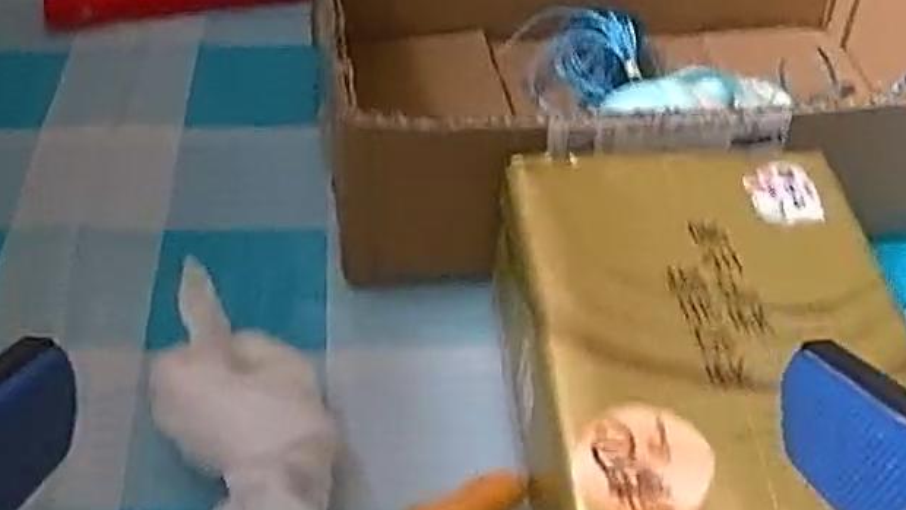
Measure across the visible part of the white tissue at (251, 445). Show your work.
True size ≈ 3.8 cm
Edges: (189, 460), (336, 425)
Size in pixels = √((336 − 189)² + (460 − 425)²) = 151 px
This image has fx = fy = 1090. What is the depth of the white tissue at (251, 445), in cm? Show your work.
Depth = focal length × true size ÷ size in pixels = 1090 × 3.8 ÷ 151 = 27.4 cm
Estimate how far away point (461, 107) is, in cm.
40.4
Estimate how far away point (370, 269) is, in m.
0.332
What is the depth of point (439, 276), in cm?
33.6
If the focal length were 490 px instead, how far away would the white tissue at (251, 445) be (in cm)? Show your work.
Depth = focal length × true size ÷ size in pixels = 490 × 3.8 ÷ 151 = 12.3 cm
